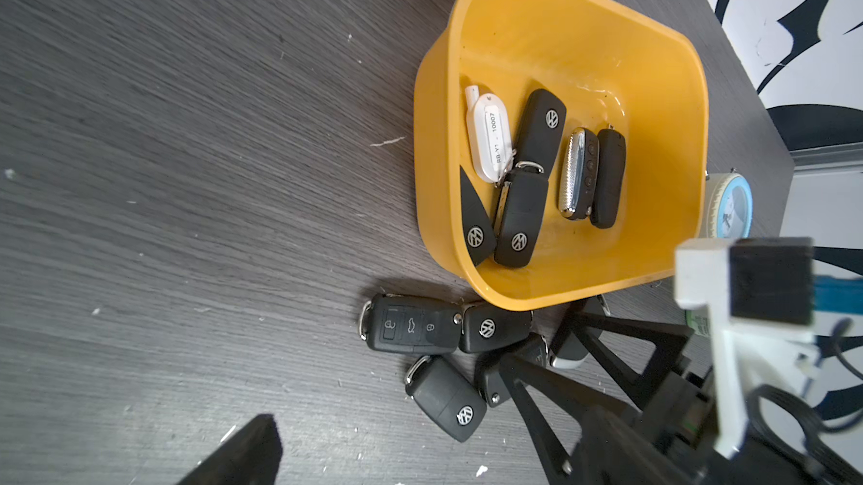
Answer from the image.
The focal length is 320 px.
Query: Going 300 millimetres along the direction the fingers point: short of the stored keys still?
Result: No
Query: Shift needed to aim at the white tag, excluding any forward motion? A rough figure will do. Spell it out.
Result: Forty-one millimetres right; fifty-five millimetres up
Query: how far sideways is the stored keys from the tool tip
A rough figure will do. Spell it out.
Result: Sixty-four millimetres right
Query: What lateral correction lines the TCP up with the silver-edged key? A rough figure will do. Spell it out.
Result: One hundred twenty-one millimetres right
Query: Compute the distance along the gripper's forward axis from the finger tips to the white tag. A rough figure will do. Spell it out.
Result: One hundred fifty-six millimetres
